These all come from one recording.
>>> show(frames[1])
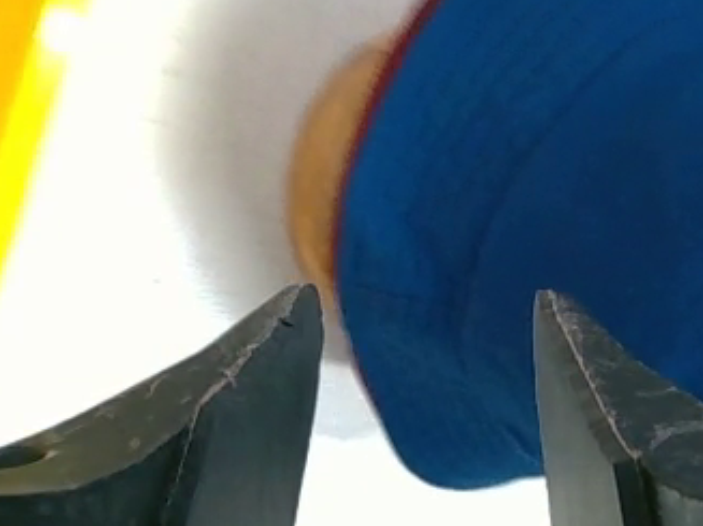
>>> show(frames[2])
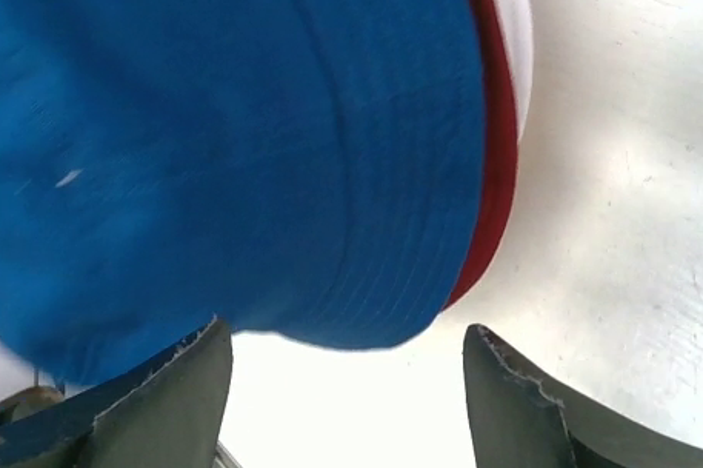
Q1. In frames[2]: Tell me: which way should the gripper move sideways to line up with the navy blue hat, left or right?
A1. left

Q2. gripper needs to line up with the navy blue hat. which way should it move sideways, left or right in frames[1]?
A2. right

